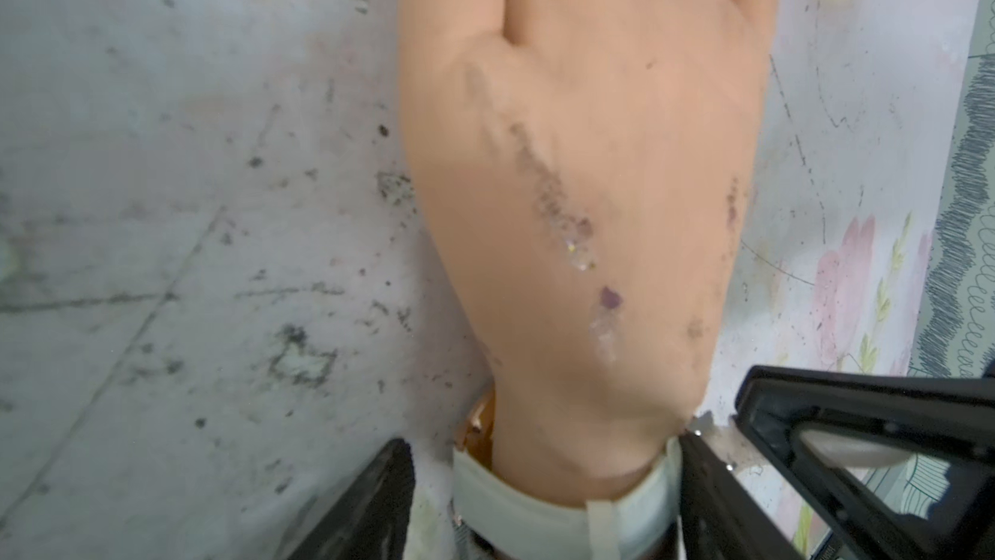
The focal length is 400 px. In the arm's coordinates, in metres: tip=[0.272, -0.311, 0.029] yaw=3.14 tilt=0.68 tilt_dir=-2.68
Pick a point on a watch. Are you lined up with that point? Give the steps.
Watch: at (553, 523)
Spot straight below the gripper: (541, 460)
Gap right in the image: about -0.008 m, ignoring height (the point only appears right of the landing spot because of the viewpoint)
Gap up in the image: about 0.002 m
Image right, in the arm's axes = (cos(yaw), sin(yaw)) = (cos(3.14), sin(3.14)) = (-1.000, 0.002)
Image up, in the arm's axes = (-sin(yaw), cos(yaw)) = (-0.002, -1.000)
Move = gap right * image right + gap up * image up = -0.008 * (-1.000, 0.002) + 0.002 * (-0.002, -1.000) = (0.008, -0.002) m
Target = tip + move = (0.272, -0.311) + (0.008, -0.002) = (0.280, -0.313) m
Distance to move = sqrt(0.008^2 + (-0.002)^2) = 0.008 m
Lined up (within 0.02 m)? 0.008 < 0.02, so yes
